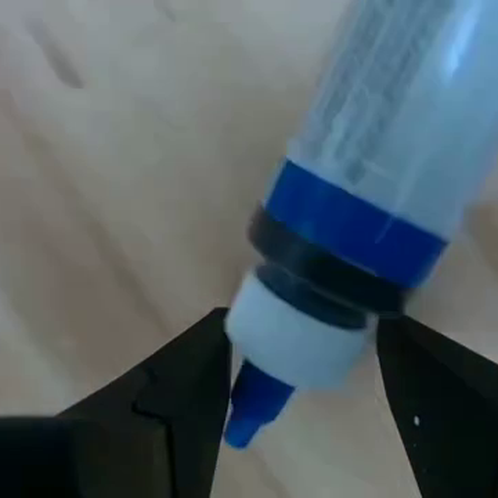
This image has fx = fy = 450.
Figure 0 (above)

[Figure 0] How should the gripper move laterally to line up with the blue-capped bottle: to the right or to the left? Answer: right
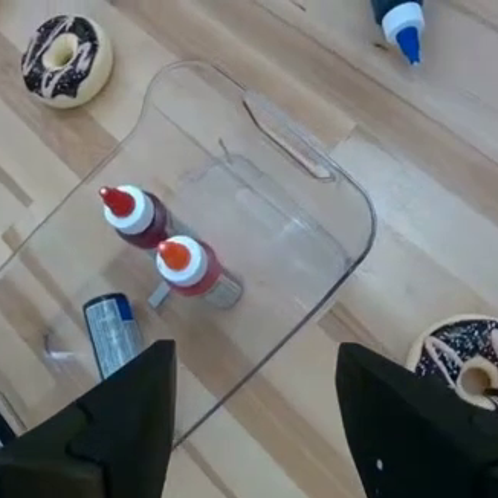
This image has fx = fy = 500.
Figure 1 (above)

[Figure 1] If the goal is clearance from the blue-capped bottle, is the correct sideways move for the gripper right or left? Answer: left
